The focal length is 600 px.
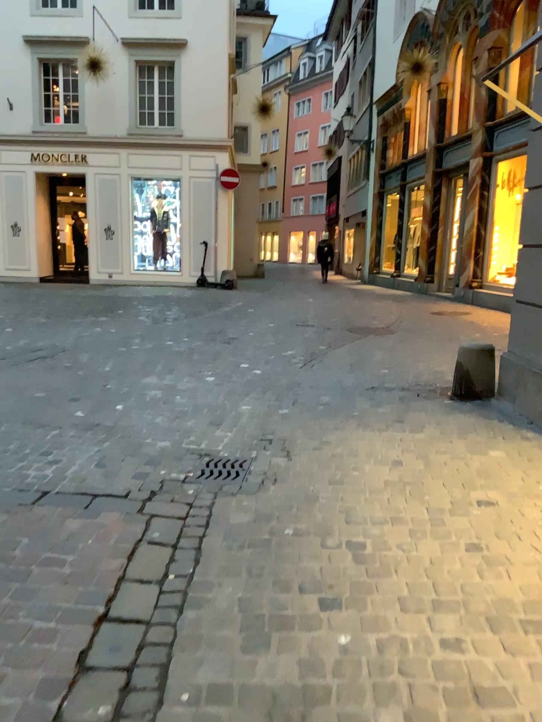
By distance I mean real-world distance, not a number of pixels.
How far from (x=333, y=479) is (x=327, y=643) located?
1.27 meters

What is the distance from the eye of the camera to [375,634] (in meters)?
1.91

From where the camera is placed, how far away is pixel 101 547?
7.97 ft

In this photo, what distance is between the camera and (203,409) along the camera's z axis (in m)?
4.35

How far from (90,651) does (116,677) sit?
5.5 inches

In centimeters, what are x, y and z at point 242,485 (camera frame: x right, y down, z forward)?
(-14, 68, 308)

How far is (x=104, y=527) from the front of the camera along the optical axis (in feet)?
8.48

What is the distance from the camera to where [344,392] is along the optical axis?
4777mm

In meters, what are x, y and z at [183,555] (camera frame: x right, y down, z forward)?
(-0.34, 0.81, 2.40)

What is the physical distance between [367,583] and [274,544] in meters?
0.45

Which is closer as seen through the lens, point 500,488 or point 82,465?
point 500,488

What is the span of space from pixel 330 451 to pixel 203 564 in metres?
1.35

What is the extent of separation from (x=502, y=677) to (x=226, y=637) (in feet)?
2.71

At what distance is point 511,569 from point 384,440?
58.3 inches

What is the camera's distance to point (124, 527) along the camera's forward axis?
261 centimetres

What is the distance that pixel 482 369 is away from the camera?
15.2 ft

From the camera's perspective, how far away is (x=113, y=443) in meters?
3.61

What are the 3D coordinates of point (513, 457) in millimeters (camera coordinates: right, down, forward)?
(1357, 578, 3350)

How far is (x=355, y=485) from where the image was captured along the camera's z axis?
3.04 metres
